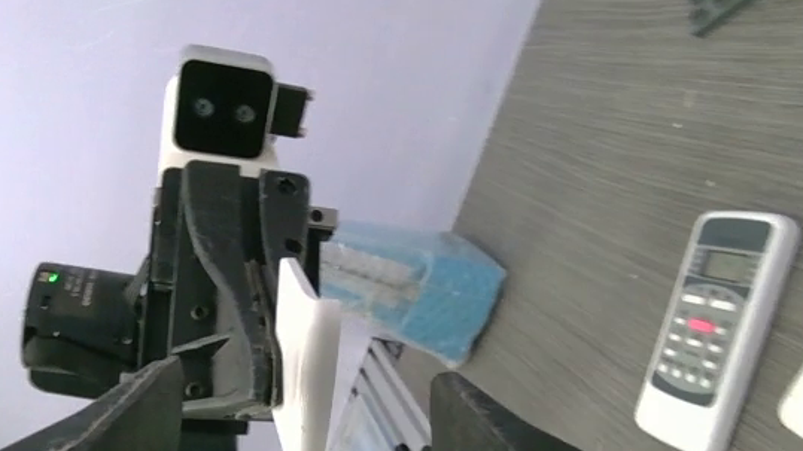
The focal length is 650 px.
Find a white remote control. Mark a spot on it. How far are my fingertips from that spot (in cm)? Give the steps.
Where the fingertips would meet: at (303, 380), depth ≈ 14.9 cm
White remote control: at (741, 252), depth ≈ 33.7 cm
Forward = object depth - fingertip depth = 33.7 - 14.9 = 18.8 cm
Right of the fingertips ≈ 22.7 cm
Down from the fingertips ≈ -4.6 cm
Straight-line distance = √(forward² + right² + down²) = √(18.8² + 22.7² + (-4.6)²) = 29.8 cm
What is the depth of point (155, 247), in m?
0.256
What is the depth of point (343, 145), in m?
0.704
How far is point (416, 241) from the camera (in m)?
0.574
